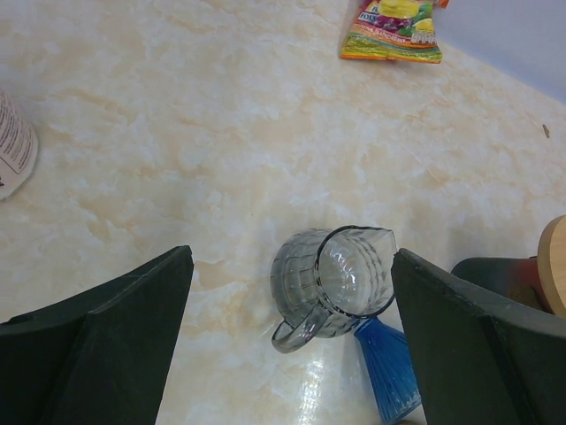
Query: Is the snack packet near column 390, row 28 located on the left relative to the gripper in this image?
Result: no
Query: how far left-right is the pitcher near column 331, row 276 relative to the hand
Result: Should be 3.4 cm to the right.
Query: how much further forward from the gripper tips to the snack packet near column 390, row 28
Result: Around 39.7 cm forward.
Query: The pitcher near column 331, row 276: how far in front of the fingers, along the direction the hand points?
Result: 6.2 cm from the fingertips.
